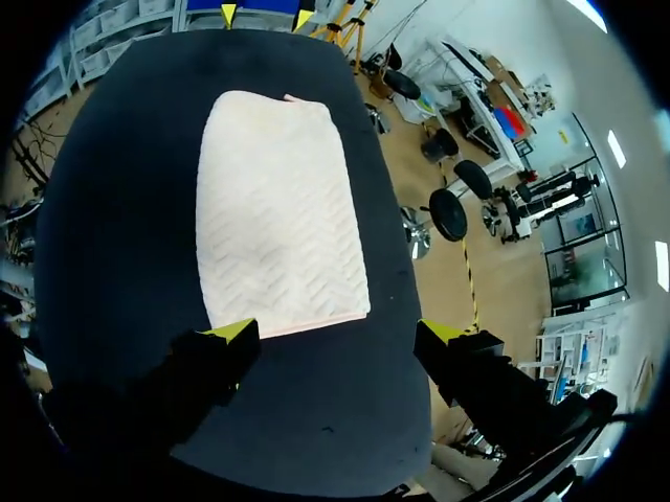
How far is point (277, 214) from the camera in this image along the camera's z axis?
288mm

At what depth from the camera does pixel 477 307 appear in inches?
61.51

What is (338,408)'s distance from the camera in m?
0.254

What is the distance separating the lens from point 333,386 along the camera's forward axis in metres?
0.261

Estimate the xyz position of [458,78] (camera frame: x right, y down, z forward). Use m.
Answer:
(0.933, -1.351, 1.166)

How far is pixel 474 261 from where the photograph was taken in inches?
65.92

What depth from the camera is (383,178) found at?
38.6cm

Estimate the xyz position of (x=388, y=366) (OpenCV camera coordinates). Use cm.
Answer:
(7.5, 18.2, 30.2)

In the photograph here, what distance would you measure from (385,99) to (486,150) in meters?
1.853

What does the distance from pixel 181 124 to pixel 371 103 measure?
1.783 metres

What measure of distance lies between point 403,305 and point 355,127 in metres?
0.347

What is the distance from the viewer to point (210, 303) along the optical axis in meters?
0.225

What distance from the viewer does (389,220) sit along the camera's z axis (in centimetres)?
36.8

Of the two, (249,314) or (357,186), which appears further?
(357,186)

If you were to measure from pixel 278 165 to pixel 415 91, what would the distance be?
1.404 meters

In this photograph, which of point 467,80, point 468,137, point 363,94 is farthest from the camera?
point 468,137

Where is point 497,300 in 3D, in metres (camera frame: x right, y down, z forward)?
(1.561, 0.512, 1.738)

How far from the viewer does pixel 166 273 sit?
0.689ft

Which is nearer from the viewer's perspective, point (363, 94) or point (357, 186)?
point (357, 186)

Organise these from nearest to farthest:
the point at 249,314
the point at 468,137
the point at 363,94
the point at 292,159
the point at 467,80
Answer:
the point at 249,314 < the point at 292,159 < the point at 467,80 < the point at 363,94 < the point at 468,137

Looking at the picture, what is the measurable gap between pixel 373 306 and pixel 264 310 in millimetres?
155

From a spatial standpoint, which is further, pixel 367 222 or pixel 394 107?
pixel 394 107

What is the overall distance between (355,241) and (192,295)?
0.235m
